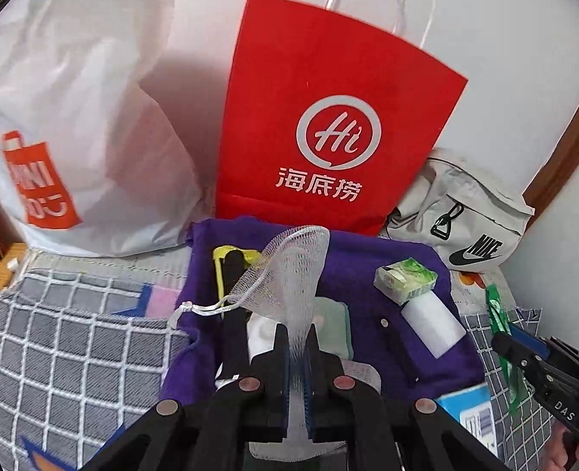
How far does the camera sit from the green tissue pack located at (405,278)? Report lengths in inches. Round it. Around 12 in.
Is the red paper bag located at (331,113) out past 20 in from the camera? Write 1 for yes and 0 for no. 0
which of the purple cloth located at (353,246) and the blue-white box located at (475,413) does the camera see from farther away The purple cloth, it's more distant.
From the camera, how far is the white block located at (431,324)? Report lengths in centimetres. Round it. Looks like 27 cm.
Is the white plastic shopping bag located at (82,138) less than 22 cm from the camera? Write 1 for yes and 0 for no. 1
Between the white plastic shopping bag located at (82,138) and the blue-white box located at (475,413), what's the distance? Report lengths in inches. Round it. My estimate is 16 in.
